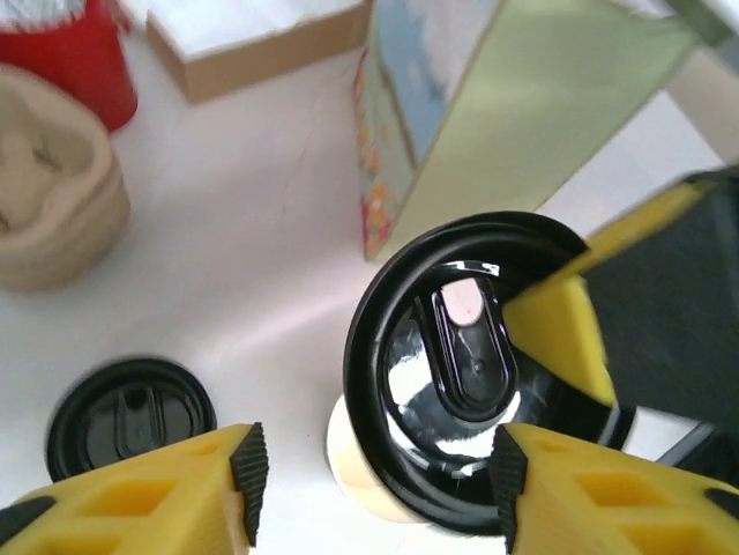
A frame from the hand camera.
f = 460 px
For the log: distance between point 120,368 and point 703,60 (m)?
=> 0.760 m.
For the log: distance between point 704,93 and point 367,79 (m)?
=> 0.510 m.
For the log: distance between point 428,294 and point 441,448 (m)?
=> 0.046 m.
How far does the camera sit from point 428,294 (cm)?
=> 13.7 cm.
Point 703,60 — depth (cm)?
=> 59.8 cm.
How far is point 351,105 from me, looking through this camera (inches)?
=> 18.5 in.
